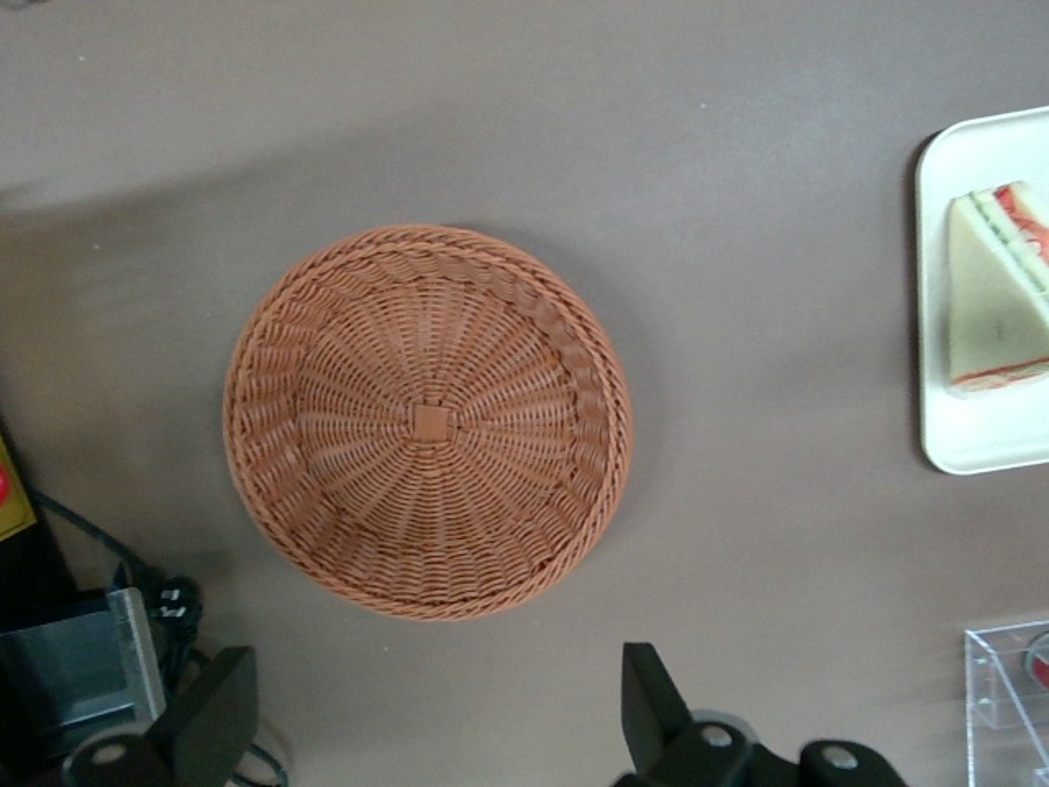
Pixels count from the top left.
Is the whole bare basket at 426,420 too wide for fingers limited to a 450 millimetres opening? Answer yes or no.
no
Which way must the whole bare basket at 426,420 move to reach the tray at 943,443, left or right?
right
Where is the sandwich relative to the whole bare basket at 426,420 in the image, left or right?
right
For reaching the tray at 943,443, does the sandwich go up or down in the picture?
down
